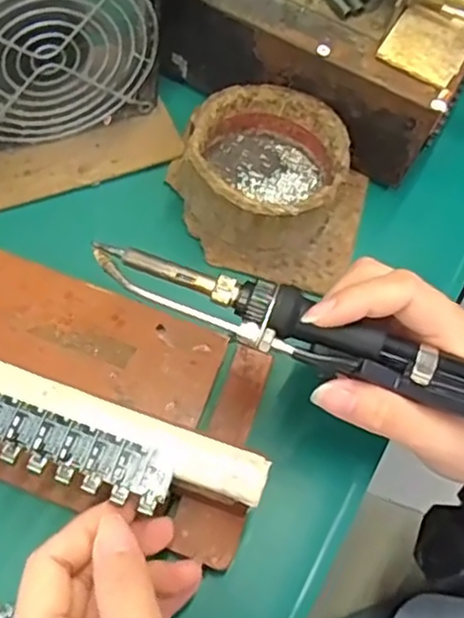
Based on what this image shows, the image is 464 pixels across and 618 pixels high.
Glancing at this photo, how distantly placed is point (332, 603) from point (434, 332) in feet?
0.818

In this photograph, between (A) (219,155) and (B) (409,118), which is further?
(A) (219,155)

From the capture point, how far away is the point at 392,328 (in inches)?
10.82

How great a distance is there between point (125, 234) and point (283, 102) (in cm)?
11.3

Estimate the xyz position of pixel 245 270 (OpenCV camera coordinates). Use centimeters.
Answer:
(0.7, -2.0, 34.9)

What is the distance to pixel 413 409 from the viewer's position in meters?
0.271

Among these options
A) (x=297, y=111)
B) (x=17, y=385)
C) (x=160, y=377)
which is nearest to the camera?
(x=17, y=385)

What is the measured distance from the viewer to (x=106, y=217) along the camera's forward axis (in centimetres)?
34.6

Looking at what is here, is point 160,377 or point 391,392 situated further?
point 160,377

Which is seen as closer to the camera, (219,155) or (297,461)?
(297,461)

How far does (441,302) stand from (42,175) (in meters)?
0.219

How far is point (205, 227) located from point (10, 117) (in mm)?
118

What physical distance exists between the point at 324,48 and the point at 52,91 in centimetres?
14.2

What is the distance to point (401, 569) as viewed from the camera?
1.388 ft

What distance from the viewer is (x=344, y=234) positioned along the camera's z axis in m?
0.366

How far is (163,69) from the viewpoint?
0.398m

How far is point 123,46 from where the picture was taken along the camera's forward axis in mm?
328

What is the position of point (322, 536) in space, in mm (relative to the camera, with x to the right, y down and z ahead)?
(41, 103, 316)

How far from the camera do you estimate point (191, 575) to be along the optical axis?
25.7cm

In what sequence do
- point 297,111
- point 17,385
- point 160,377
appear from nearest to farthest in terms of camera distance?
1. point 17,385
2. point 160,377
3. point 297,111

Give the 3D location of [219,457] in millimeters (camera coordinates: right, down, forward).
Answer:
(-5, 58, 265)

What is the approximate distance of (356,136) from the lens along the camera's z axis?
36.4 cm

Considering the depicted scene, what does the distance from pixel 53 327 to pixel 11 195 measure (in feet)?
0.278
